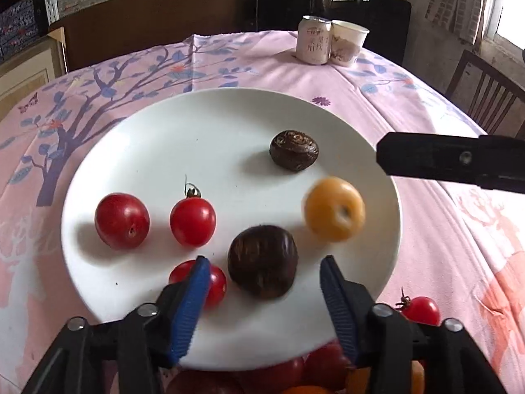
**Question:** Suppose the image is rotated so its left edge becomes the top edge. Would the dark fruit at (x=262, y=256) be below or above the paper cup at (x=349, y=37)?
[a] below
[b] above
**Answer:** b

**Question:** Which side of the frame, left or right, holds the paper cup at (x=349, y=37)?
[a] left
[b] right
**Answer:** b

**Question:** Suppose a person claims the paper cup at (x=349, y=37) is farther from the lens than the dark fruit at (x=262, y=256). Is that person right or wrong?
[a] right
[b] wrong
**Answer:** a

